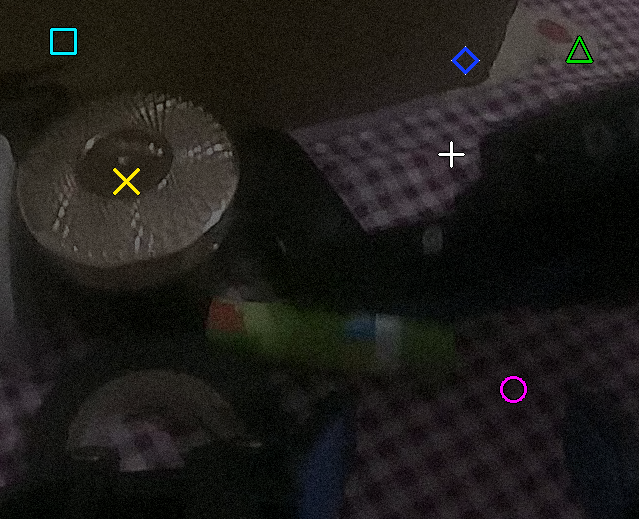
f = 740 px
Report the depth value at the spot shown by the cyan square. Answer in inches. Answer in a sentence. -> The camera sees the spot shown by the cyan square at a depth of 7.4 inches.
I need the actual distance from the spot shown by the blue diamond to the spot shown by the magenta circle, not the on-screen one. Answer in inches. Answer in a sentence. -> The actual distance between the spot shown by the blue diamond and the spot shown by the magenta circle is close to 5.0 inches.
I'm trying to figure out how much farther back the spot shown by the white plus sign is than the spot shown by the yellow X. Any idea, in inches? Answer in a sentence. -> The offset in depth of the spot shown by the white plus sign relative to the spot shown by the yellow X is 2.9 inches.
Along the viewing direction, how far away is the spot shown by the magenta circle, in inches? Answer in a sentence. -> The spot shown by the magenta circle appears at a camera distance of 8.6 inches.
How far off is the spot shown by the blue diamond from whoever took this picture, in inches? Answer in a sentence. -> The spot shown by the blue diamond lies at roughly 10.6 inches from the camera.
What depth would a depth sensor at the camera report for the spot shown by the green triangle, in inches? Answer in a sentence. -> The spot shown by the green triangle has a depth from the camera of 12.2 inches.
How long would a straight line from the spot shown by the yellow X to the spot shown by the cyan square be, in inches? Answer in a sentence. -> distance from the spot shown by the yellow X to the spot shown by the cyan square is roughly 1.7 inches
